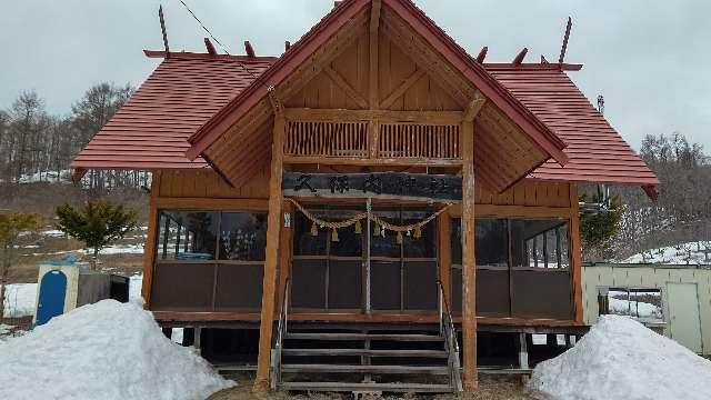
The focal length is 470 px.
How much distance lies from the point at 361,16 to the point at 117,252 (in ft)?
107

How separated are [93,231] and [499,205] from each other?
1747cm

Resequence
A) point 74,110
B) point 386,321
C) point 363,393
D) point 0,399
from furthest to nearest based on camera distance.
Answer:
1. point 74,110
2. point 386,321
3. point 363,393
4. point 0,399

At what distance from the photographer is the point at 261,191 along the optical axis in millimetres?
10312

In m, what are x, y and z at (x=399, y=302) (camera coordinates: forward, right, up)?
(10.16, 0.95, -2.22)

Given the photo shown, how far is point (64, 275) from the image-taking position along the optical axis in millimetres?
9961

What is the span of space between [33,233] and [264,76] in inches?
1173

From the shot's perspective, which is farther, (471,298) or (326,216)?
(326,216)

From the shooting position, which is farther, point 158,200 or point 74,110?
point 74,110

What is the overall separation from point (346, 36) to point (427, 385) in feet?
18.7

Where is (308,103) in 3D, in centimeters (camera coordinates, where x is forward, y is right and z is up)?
(817, -82, 167)

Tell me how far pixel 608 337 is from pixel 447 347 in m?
2.68

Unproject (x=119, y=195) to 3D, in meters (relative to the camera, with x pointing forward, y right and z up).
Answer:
(50.91, -25.51, 0.54)

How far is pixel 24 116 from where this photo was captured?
59.8 metres

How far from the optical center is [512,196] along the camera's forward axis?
409 inches

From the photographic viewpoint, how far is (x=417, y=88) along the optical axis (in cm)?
823

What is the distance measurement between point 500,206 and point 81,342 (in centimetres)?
825

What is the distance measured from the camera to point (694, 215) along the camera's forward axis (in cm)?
5234

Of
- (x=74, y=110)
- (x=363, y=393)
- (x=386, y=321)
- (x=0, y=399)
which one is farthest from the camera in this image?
(x=74, y=110)

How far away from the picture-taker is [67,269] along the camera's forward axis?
32.7 feet

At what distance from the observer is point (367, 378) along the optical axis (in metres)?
7.87

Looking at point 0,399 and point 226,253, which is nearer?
point 0,399

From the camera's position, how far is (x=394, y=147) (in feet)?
26.9
